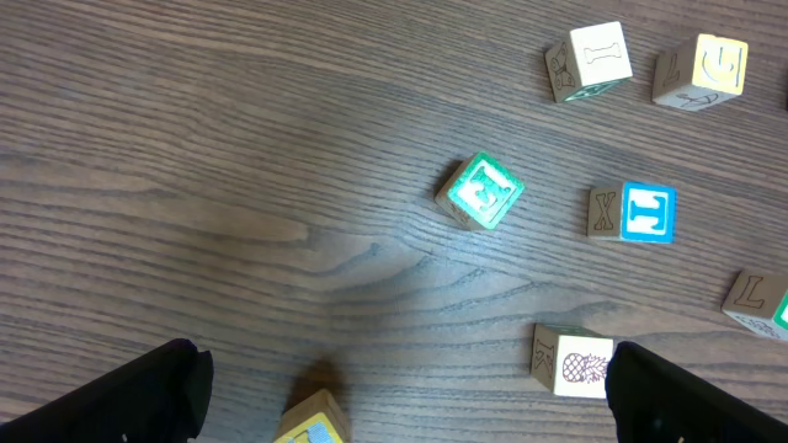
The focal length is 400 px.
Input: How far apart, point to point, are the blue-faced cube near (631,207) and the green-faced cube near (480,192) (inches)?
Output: 3.2 inches.
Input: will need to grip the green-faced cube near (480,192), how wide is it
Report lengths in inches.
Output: 1.3 inches.
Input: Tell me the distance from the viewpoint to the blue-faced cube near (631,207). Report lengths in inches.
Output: 8.2 inches.
